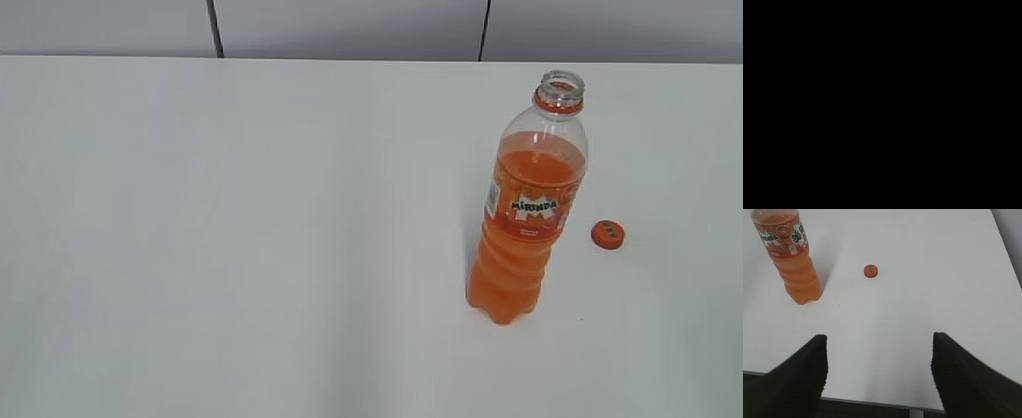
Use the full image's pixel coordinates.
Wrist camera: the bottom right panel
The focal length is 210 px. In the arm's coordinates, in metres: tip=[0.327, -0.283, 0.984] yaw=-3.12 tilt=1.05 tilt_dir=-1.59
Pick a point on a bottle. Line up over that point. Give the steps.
Bottle: at (789, 257)
Going straight down, the gripper lands at: (868, 417)
Gap right in the image ≈ -0.127 m
Gap up in the image ≈ 0.201 m
Image right, in the arm's axes = (cos(yaw), sin(yaw)) = (cos(-3.12), sin(-3.12)) = (-1.000, -0.022)
Image up, in the arm's axes = (-sin(yaw), cos(yaw)) = (0.022, -1.000)
Move = gap right * image right + gap up * image up = -0.127 * (-1.000, -0.022) + 0.201 * (0.022, -1.000) = (0.131, -0.198) m
Goal = tip + move = (0.327, -0.283) + (0.131, -0.198) = (0.458, -0.481) m
Length of the move = sqrt(0.131^2 + (-0.198)^2) = 0.237 m
Lined up before moving (within 0.02 m)? 0.237 >= 0.02, so no
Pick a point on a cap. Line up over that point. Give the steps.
Cap: at (870, 270)
Going straight down, the gripper lands at: (868, 417)
Gap right in the image ≈ -0.002 m
Gap up in the image ≈ 0.274 m
Image right, in the arm's axes = (cos(yaw), sin(yaw)) = (cos(-3.12), sin(-3.12)) = (-1.000, -0.022)
Image up, in the arm's axes = (-sin(yaw), cos(yaw)) = (0.022, -1.000)
Move = gap right * image right + gap up * image up = -0.002 * (-1.000, -0.022) + 0.274 * (0.022, -1.000) = (0.008, -0.274) m
Goal = tip + move = (0.327, -0.283) + (0.008, -0.274) = (0.335, -0.557) m
Length of the move = sqrt(0.008^2 + (-0.274)^2) = 0.274 m
Lined up before moving (within 0.02 m)? 0.274 >= 0.02, so no
